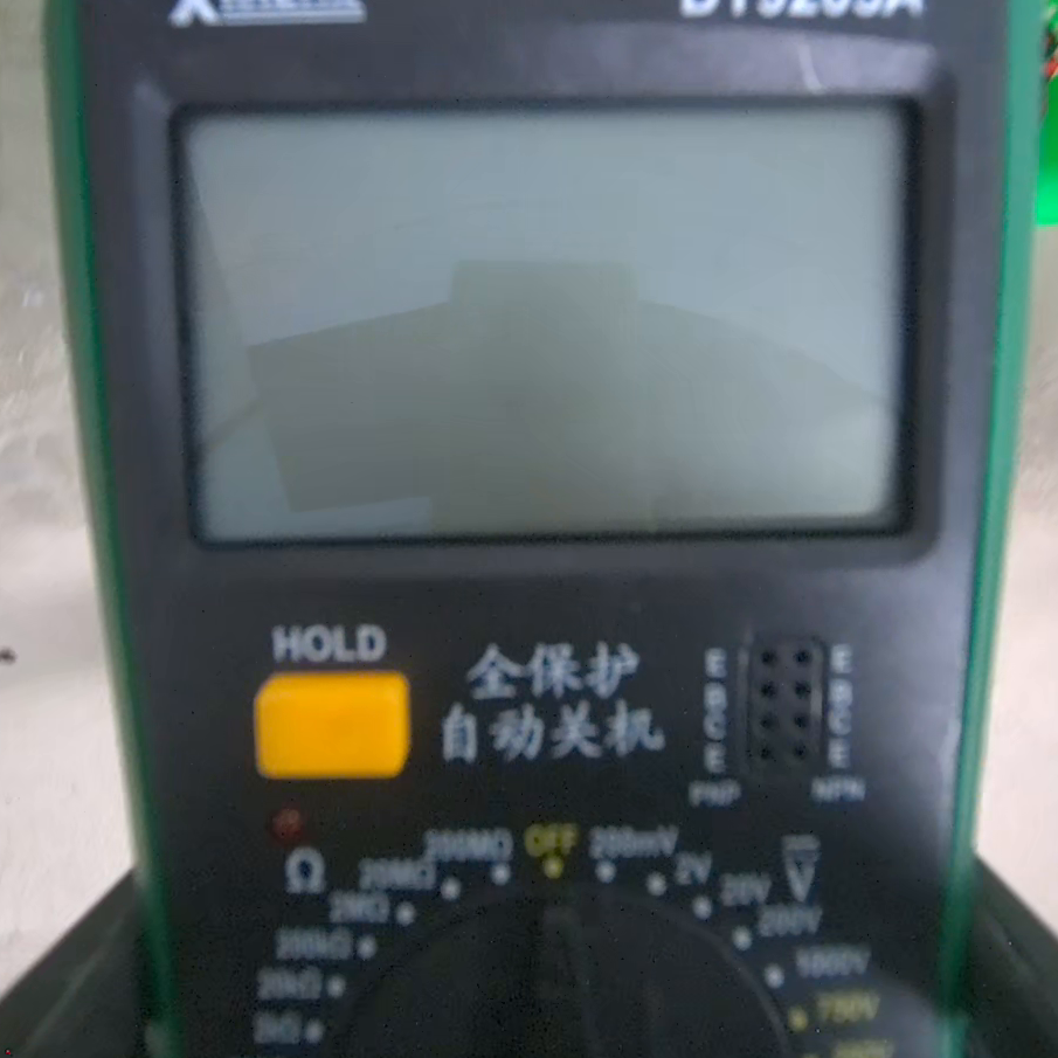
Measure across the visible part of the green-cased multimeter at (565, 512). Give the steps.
Actual size ~ 7.8 cm
Opposite edges: (94, 512), (1003, 512)
Apparent size = 1003 - 94 = 909 px
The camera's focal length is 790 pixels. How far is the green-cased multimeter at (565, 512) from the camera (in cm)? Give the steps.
Distance = focal length * actual size / apparent size = 790 * 7.8 / 909 = 6.8 cm
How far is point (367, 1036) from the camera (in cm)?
7.0
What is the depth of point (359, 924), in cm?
6.9
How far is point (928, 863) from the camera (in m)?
0.070
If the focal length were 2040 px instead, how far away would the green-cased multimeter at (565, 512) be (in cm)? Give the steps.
Distance = focal length * actual size / apparent size = 2040 * 7.8 / 909 = 17.5 cm
